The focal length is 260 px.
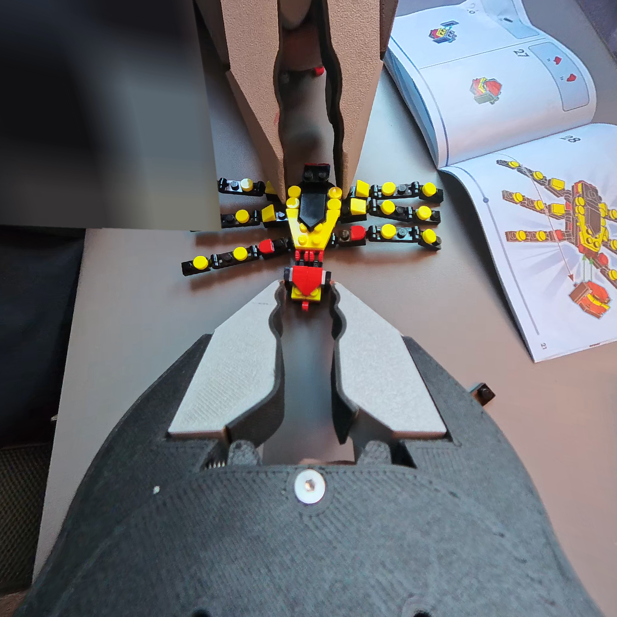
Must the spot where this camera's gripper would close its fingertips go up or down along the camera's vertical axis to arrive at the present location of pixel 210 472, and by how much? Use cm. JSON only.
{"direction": "down", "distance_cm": 4.7}

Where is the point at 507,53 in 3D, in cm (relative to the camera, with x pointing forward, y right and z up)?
(17.3, 13.3, 17.0)

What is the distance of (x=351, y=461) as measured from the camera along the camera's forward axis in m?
0.133

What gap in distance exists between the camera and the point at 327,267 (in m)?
0.161

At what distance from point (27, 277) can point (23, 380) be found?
6.0 cm

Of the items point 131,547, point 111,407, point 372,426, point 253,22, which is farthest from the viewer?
point 111,407

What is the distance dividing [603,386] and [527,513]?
135mm

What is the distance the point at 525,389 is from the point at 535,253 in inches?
2.95

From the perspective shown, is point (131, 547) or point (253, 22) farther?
point (253, 22)

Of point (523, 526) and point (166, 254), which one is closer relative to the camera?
point (523, 526)

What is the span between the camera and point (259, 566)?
4.0cm

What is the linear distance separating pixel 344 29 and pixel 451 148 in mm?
92

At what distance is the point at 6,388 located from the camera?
14.5cm

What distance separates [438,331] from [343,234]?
0.077m

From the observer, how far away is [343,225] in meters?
0.165

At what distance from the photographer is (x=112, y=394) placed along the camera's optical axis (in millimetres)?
151

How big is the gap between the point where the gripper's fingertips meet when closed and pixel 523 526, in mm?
125

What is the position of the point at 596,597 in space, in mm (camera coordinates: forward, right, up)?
(111, 123, -124)

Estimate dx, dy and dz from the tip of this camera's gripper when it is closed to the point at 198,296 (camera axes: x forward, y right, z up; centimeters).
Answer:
(1.0, -6.9, -0.6)

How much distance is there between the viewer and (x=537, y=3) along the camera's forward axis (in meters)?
0.201

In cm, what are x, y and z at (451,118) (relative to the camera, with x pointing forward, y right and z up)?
(16.3, 9.0, 12.0)

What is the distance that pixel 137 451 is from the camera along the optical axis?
0.059 meters

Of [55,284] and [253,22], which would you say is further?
[55,284]

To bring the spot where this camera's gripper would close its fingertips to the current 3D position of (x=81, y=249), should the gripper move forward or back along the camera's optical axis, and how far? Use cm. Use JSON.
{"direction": "forward", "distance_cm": 3.1}

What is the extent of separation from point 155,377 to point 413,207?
19.0 centimetres

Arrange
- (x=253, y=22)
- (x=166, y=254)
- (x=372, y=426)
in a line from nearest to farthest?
(x=372, y=426), (x=253, y=22), (x=166, y=254)

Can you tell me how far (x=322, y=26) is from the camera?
0.122 meters
